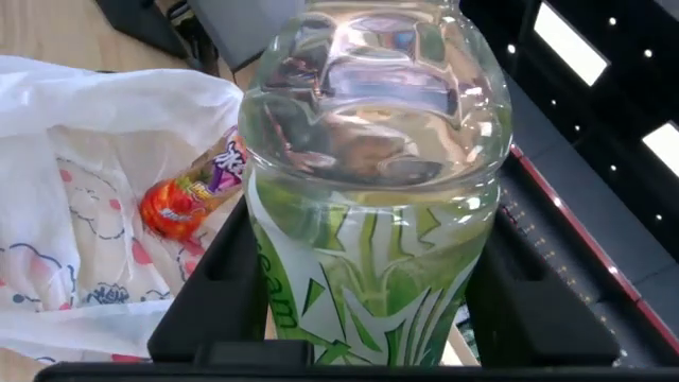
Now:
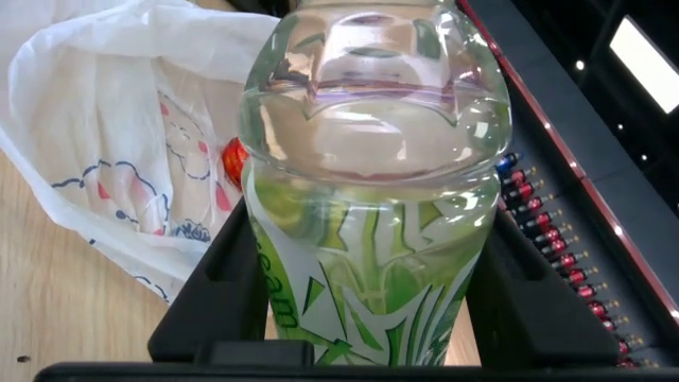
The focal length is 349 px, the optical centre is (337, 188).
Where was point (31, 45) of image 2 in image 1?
out of view
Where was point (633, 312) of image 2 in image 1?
[580, 275]
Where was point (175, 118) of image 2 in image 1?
[81, 181]
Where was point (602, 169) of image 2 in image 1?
[539, 147]
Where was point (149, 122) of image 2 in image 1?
[48, 194]
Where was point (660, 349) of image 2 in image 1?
[604, 305]
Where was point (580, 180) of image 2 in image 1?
[521, 160]
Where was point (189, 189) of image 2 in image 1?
[101, 251]
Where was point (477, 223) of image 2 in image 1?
on the gripper
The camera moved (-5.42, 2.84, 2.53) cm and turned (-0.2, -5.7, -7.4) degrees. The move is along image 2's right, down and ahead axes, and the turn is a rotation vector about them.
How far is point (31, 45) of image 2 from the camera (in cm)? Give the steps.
Same point in image 1: out of view, so can't triangulate
Depth ≈ 19.8 cm
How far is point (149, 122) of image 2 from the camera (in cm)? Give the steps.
Same point in image 1: (48, 194)
Lens distortion: small
With the camera's turn undone = (48, 194) rotated by (0.2, 5.7, 7.4) degrees = (104, 160)
Parallax in x = 104 − 149 = -45 px
Pixels from centre = 104 − 337 = -233 px
Depth = (focal length × move right − pixels from centre × move ahead) ÷ parallax = (349 × (-5.42) − (-233) × 2.53) ÷ (-45) = (-1891.58 − (-589.49)) ÷ (-45) = -1302.09 ÷ (-45) = 28.9 cm
